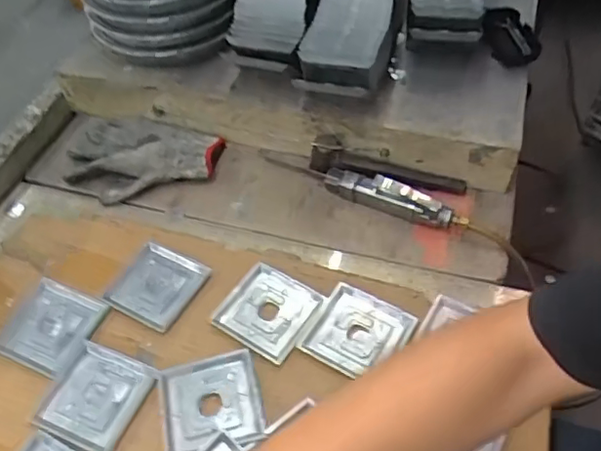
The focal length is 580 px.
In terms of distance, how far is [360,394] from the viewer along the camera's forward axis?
0.348 m

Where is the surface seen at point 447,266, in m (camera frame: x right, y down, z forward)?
(0.158, 0.045, 0.623)

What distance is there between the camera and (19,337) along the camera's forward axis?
591mm

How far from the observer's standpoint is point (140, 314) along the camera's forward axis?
60.2cm

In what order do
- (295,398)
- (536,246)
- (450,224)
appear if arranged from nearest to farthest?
1. (295,398)
2. (450,224)
3. (536,246)

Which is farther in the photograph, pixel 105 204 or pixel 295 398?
pixel 105 204

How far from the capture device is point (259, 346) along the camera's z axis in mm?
568

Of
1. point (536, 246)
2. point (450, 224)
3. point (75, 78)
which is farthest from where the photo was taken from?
point (536, 246)

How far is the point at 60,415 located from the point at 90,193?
0.296 meters

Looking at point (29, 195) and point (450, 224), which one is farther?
point (29, 195)

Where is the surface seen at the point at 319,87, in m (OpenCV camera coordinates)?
(0.021, -0.151, 0.631)

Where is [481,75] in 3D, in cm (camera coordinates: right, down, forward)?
(21.7, -17.9, 69.3)

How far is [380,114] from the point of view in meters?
0.672

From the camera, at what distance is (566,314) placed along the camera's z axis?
0.324 m

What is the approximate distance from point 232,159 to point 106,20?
25.4cm

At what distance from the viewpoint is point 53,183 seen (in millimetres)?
754

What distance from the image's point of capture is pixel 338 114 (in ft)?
2.283

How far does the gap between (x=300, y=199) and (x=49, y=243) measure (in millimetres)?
300

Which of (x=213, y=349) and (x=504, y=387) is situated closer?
(x=504, y=387)

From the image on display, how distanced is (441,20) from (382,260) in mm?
294

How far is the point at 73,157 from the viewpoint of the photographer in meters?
0.772

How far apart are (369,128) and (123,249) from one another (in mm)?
317

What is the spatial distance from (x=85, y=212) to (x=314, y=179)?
0.282m
